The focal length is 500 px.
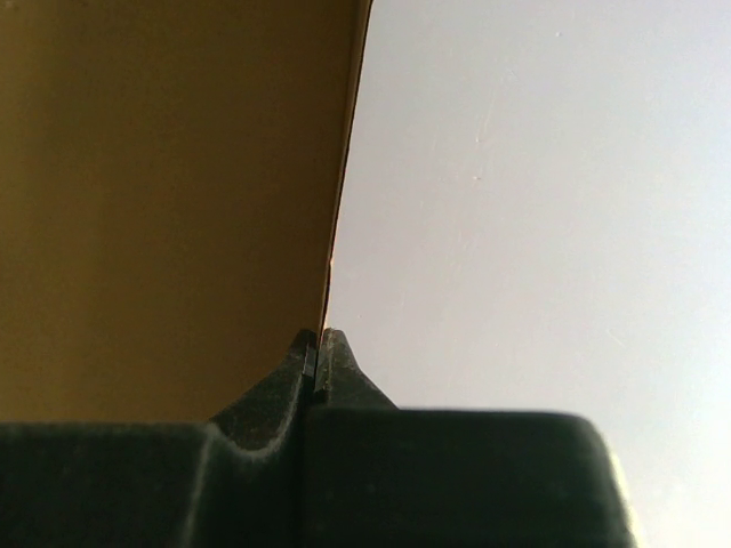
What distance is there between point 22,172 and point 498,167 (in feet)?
1.53

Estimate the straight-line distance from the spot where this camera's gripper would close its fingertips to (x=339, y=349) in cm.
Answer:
3.0

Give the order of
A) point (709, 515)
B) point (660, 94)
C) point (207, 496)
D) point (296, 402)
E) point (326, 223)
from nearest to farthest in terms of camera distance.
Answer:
1. point (207, 496)
2. point (296, 402)
3. point (326, 223)
4. point (660, 94)
5. point (709, 515)

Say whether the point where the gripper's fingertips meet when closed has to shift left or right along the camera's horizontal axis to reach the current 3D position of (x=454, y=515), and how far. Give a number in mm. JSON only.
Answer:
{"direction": "right", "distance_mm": 20}

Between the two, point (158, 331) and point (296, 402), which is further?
point (158, 331)

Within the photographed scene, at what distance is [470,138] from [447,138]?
0.03 meters

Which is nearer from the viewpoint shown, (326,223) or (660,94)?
(326,223)

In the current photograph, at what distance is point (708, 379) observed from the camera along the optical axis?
60.5 centimetres

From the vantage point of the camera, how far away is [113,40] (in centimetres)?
18.3

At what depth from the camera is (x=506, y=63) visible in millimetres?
526

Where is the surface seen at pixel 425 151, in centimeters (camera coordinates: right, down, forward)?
(6.5, -13.5, 54.7)

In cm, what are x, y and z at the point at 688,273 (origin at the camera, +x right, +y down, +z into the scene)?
(36.7, -0.1, 57.6)

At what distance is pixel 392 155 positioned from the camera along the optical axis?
21.63 inches

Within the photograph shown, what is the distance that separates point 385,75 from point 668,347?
0.46 m

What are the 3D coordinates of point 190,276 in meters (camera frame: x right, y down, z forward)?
(-0.068, 0.001, 0.189)

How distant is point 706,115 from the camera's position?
53.8 centimetres

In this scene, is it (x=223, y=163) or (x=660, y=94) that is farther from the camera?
(x=660, y=94)

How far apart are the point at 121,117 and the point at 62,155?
0.03 m

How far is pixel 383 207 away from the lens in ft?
1.84

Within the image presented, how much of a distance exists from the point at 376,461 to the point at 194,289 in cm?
17.2

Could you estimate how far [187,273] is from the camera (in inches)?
7.45

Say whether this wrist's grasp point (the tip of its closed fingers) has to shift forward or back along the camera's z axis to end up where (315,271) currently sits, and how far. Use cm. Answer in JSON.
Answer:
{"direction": "forward", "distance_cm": 3.4}

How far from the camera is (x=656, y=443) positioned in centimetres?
62.3

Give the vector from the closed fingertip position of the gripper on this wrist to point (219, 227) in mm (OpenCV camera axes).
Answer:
(-42, -37, 38)

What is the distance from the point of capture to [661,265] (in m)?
0.57

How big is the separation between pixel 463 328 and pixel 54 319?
0.47 m

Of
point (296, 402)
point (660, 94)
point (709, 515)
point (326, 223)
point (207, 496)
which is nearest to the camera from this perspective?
point (207, 496)
